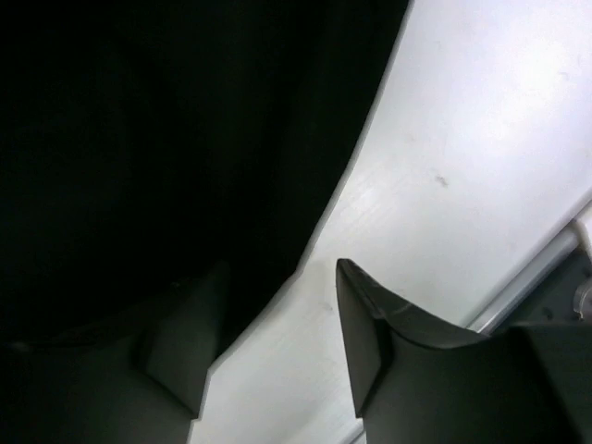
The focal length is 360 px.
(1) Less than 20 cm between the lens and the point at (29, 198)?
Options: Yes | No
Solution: Yes
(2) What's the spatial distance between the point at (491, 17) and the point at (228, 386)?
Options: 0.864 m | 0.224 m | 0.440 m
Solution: 0.224 m
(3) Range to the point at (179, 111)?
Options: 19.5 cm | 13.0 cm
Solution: 13.0 cm
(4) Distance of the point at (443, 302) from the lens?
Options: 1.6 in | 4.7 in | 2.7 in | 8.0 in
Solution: 8.0 in
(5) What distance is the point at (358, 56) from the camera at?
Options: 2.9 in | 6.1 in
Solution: 6.1 in
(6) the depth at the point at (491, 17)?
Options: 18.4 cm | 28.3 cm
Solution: 18.4 cm
